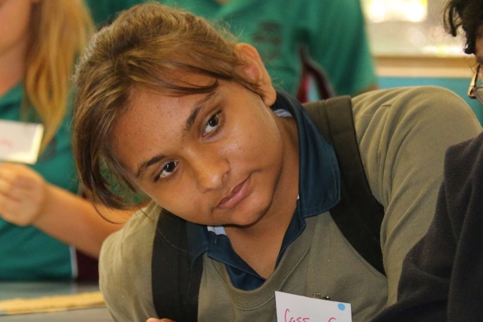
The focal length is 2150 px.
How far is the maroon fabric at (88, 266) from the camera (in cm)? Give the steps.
Opposite edges: (79, 251), (79, 281)
Actual size ≈ 4.2 cm
Size in the image = 281 - 251 = 30 px
Distance = focal length · actual size / size in the image = 2150 · 4.2 / 30 = 301.0 cm
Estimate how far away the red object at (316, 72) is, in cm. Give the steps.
Opposite edges: (301, 45), (323, 99)
Actual size ≈ 8.4 cm
Size in the image = √((323 - 301)² + (99 - 45)²) = 58 px
Distance = focal length · actual size / size in the image = 2150 · 8.4 / 58 = 311.4 cm
